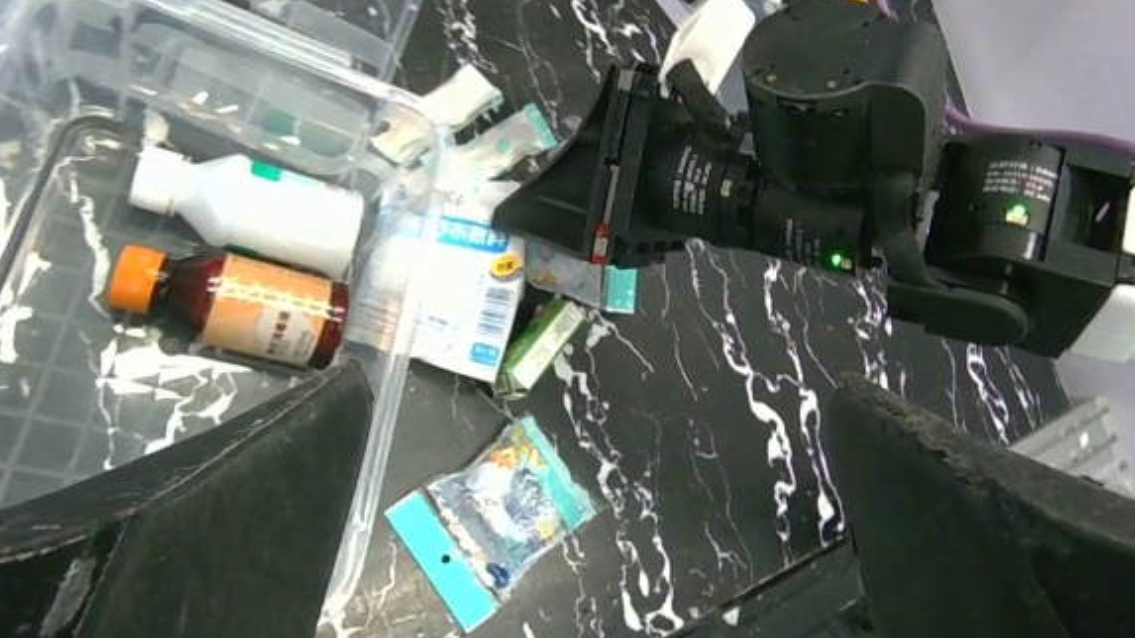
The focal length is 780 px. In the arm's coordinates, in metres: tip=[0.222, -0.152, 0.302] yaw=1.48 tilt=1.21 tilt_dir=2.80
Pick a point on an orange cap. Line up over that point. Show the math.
Orange cap: at (135, 276)
Spot straight below the gripper: (289, 447)
Offset right in the image ~ -0.078 m
Offset up in the image ~ 0.068 m
Image right, in the arm's axes = (cos(yaw), sin(yaw)) = (cos(1.48), sin(1.48)) = (0.091, 0.996)
Image up, in the arm's axes = (-sin(yaw), cos(yaw)) = (-0.996, 0.091)
Move = offset right * image right + offset up * image up = -0.078 * (0.091, 0.996) + 0.068 * (-0.996, 0.091) = (-0.075, -0.071) m
Target = tip + move = (0.222, -0.152) + (-0.075, -0.071) = (0.147, -0.223) m
Length of the move = sqrt((-0.075)**2 + (-0.071)**2) = 0.103 m
Already lined up (within 0.02 m)? 0.103 >= 0.02, so no
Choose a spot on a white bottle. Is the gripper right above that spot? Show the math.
White bottle: at (242, 203)
Spot straight below the gripper: (289, 447)
Offset right in the image ~ -0.040 m
Offset up in the image ~ 0.108 m
Image right, in the arm's axes = (cos(yaw), sin(yaw)) = (cos(1.48), sin(1.48)) = (0.091, 0.996)
Image up, in the arm's axes = (-sin(yaw), cos(yaw)) = (-0.996, 0.091)
Move = offset right * image right + offset up * image up = -0.040 * (0.091, 0.996) + 0.108 * (-0.996, 0.091) = (-0.111, -0.030) m
Target = tip + move = (0.222, -0.152) + (-0.111, -0.030) = (0.111, -0.182) m
Length of the move = sqrt((-0.111)**2 + (-0.030)**2) = 0.115 m
Lined up (within 0.02 m)? 0.115 >= 0.02, so no
